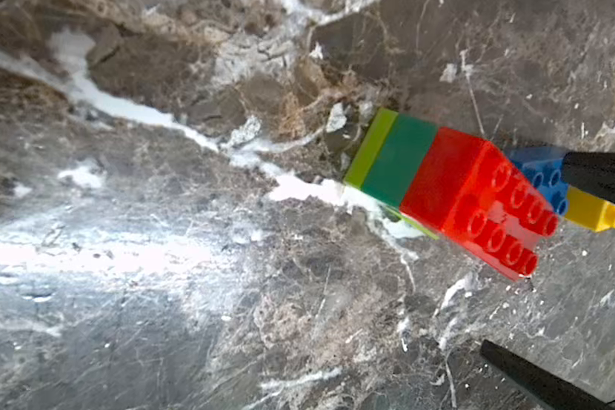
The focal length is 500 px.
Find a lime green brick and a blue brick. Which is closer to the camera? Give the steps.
Lime green brick: at (387, 116), depth ≈ 19.1 cm
Blue brick: at (541, 162), depth ≈ 24.1 cm
Depths: 19.1 < 24.1
Closer to the camera: lime green brick
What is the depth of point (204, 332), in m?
0.182
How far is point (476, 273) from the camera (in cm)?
27.5
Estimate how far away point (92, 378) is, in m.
0.162
